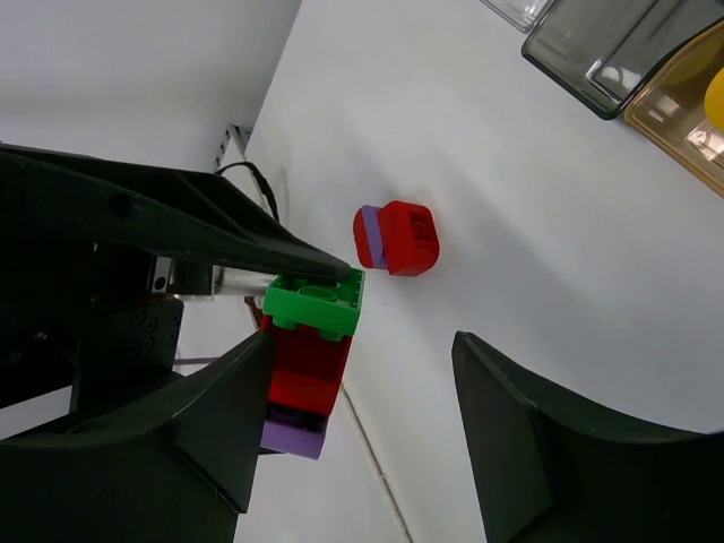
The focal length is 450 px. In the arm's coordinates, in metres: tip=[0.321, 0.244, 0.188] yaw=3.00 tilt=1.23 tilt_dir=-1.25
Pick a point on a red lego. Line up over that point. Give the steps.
Red lego: pixel (310, 362)
Spot straight below the gripper: (361, 341)
Error right in the picture ≈ -0.017 m
Error up in the picture ≈ -0.007 m
Picture right, in the arm's axes = (cos(yaw), sin(yaw)) = (cos(3.00), sin(3.00)) = (-0.990, 0.141)
Picture up, in the arm's axes = (-sin(yaw), cos(yaw)) = (-0.141, -0.990)
Move = error right * picture right + error up * picture up = -0.017 * (-0.990, 0.141) + (-0.007) * (-0.141, -0.990) = (0.018, 0.005) m
Target = tip + move = (0.321, 0.244) + (0.018, 0.005) = (0.339, 0.249) m
Distance to move = sqrt(0.018^2 + 0.005^2) = 0.019 m
Lined up before moving (within 0.02 m)? 0.019 < 0.02, so yes
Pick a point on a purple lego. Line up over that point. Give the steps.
Purple lego: pixel (370, 212)
Spot straight below the gripper: (361, 341)
Error right in the picture ≈ -0.200 m (as if seen from straight overhead; perspective puts the point's pixel right of the landing spot)
Error up in the picture ≈ 0.124 m
Picture right, in the arm's axes = (cos(yaw), sin(yaw)) = (cos(3.00), sin(3.00)) = (-0.990, 0.141)
Picture up, in the arm's axes = (-sin(yaw), cos(yaw)) = (-0.141, -0.990)
Move = error right * picture right + error up * picture up = -0.200 * (-0.990, 0.141) + 0.124 * (-0.141, -0.990) = (0.181, -0.151) m
Target = tip + move = (0.321, 0.244) + (0.181, -0.151) = (0.502, 0.093) m
Distance to move = sqrt(0.181^2 + (-0.151)^2) = 0.236 m
Lined up before moving (within 0.02 m)? 0.236 >= 0.02, so no
